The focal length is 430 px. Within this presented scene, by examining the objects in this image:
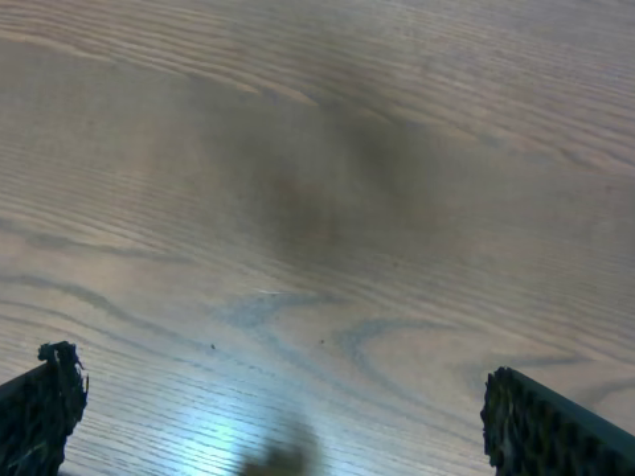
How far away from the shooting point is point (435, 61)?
1.471 feet

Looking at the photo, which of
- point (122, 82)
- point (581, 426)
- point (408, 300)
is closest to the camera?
point (581, 426)

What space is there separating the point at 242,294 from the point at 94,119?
23.2 centimetres

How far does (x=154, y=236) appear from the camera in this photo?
0.391m

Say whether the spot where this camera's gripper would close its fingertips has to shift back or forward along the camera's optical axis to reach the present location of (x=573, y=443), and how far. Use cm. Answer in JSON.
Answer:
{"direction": "back", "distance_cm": 2.2}

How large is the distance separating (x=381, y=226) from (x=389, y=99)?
13.1 cm

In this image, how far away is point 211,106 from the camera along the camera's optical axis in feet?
1.389

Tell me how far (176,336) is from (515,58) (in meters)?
0.432

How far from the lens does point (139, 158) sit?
40.7 centimetres

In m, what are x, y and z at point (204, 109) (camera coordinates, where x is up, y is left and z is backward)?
(0.129, 0.114, -0.422)

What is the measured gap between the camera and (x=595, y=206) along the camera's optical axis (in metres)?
0.423

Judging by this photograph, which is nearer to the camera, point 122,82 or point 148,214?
point 148,214

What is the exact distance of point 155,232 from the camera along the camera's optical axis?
392 mm

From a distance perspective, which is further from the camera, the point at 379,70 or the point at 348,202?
the point at 379,70

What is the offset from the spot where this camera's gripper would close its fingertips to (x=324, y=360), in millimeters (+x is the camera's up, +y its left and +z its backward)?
(-73, -14, -282)

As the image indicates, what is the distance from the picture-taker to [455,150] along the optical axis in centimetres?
42.8

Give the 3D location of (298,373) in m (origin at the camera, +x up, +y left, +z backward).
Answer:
(-0.118, 0.018, -0.373)

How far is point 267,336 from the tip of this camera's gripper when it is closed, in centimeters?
29.1

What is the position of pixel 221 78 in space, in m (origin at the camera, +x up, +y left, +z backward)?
(0.163, 0.098, -0.431)

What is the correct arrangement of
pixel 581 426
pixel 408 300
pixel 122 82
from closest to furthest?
pixel 581 426, pixel 408 300, pixel 122 82

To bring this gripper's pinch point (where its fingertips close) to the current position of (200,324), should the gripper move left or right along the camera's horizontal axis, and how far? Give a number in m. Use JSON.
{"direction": "left", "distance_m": 0.096}

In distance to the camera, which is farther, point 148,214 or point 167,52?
point 167,52

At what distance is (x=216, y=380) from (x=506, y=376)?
0.316 metres

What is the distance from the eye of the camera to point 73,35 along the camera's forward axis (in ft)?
1.420

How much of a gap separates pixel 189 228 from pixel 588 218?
37.2cm

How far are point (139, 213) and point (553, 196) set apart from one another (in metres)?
0.392

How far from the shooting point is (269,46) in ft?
1.450
